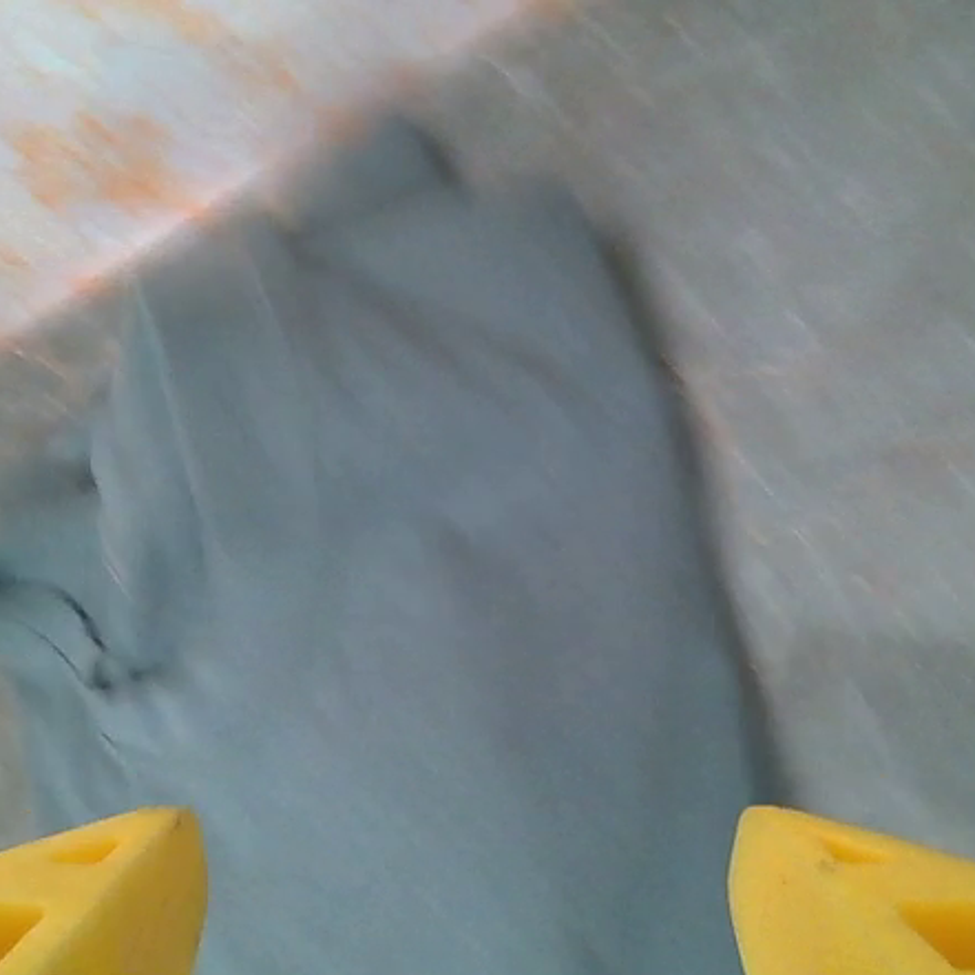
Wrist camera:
Q1. How far to go forward till I'm level with the cloth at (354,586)?
[A] 0.050 m [B] 0.255 m [C] 0.087 m [D] 0.149 m
A1. [D]

Q2. In this wrist-cam shot, is the cloth on the left or the right side of the fingers?
[A] left [B] right
A2. [A]

